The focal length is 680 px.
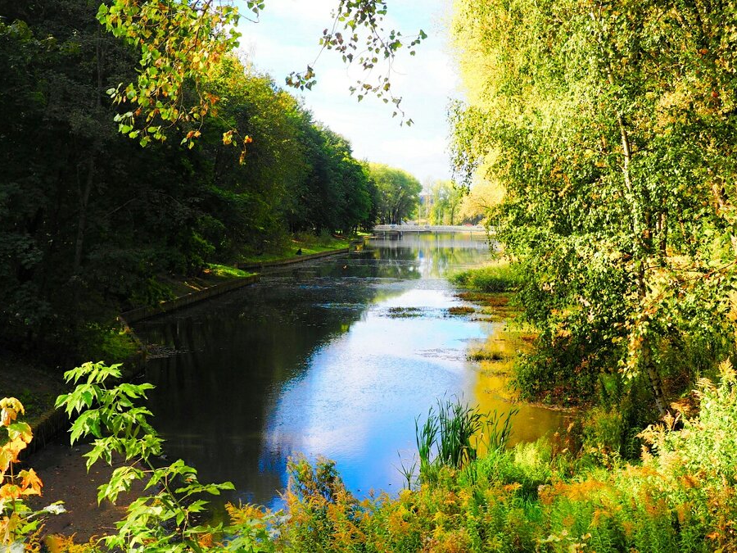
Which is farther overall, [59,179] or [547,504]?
[59,179]

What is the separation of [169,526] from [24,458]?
3.91m

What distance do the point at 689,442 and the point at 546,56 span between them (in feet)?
22.9

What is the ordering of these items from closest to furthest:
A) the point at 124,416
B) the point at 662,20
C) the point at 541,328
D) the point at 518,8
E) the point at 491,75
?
1. the point at 124,416
2. the point at 662,20
3. the point at 541,328
4. the point at 518,8
5. the point at 491,75

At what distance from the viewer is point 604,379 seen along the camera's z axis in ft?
40.4

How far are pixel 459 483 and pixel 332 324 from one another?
16492 mm

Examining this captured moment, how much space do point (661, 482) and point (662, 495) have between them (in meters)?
0.42

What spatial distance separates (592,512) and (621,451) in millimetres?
4656

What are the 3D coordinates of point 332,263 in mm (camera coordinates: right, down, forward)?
(-2742, -1004, 52094)

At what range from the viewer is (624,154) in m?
9.88

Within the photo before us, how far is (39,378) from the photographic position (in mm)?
13867

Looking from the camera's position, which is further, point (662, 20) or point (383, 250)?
point (383, 250)

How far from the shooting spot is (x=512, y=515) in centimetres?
534

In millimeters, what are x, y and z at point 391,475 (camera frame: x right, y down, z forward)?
(357, 3159, 10750)

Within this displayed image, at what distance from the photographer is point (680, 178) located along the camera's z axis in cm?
829

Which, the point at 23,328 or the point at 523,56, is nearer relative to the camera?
the point at 523,56

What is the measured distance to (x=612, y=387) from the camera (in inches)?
463

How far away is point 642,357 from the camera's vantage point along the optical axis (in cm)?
970

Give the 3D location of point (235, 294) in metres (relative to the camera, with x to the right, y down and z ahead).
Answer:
(-6.38, 0.87, 32.47)

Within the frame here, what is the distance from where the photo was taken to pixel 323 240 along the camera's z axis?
7000cm

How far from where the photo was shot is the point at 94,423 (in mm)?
3076

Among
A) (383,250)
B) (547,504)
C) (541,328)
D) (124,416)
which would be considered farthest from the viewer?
(383,250)

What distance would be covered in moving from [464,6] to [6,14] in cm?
1017
